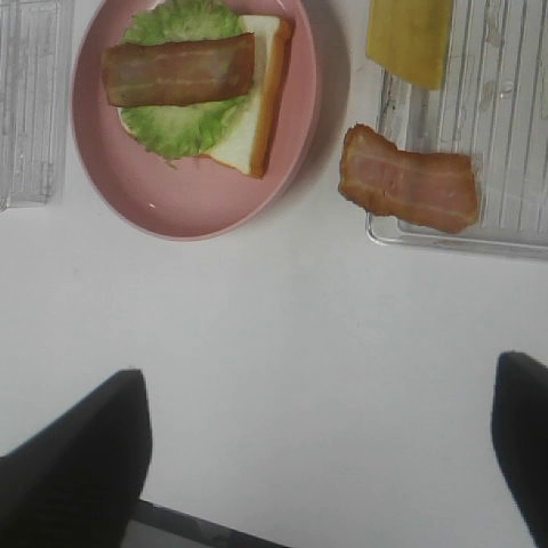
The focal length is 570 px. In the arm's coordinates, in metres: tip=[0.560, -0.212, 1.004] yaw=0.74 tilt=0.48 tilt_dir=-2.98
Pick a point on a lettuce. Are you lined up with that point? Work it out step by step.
Lettuce: at (175, 131)
Going straight down, the gripper lands at: (468, 263)
Error right in the picture ~ -0.206 m
Error up in the picture ~ 0.085 m
Picture right, in the arm's axes = (cos(yaw), sin(yaw)) = (cos(0.74), sin(0.74)) = (0.738, 0.674)
Picture up, in the arm's axes = (-sin(yaw), cos(yaw)) = (-0.674, 0.738)
Move = error right * picture right + error up * picture up = -0.206 * (0.738, 0.674) + 0.085 * (-0.674, 0.738) = (-0.209, -0.076) m
Goal = tip + move = (0.560, -0.212) + (-0.209, -0.076) = (0.351, -0.288) m
Distance to move = sqrt((-0.209)**2 + (-0.076)**2) = 0.222 m
Lined up (within 0.02 m)? 0.222 >= 0.02, so no
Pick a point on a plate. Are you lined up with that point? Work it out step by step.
Plate: at (200, 199)
Going straight down, the gripper lands at: (468, 263)
Error right in the picture ~ -0.197 m
Error up in the picture ~ 0.038 m
Picture right, in the arm's axes = (cos(yaw), sin(yaw)) = (cos(0.74), sin(0.74)) = (0.738, 0.674)
Picture up, in the arm's axes = (-sin(yaw), cos(yaw)) = (-0.674, 0.738)
Move = error right * picture right + error up * picture up = -0.197 * (0.738, 0.674) + 0.038 * (-0.674, 0.738) = (-0.171, -0.105) m
Goal = tip + move = (0.560, -0.212) + (-0.171, -0.105) = (0.389, -0.317) m
Distance to move = sqrt((-0.171)**2 + (-0.105)**2) = 0.201 m
Lined up (within 0.02 m)? 0.201 >= 0.02, so no
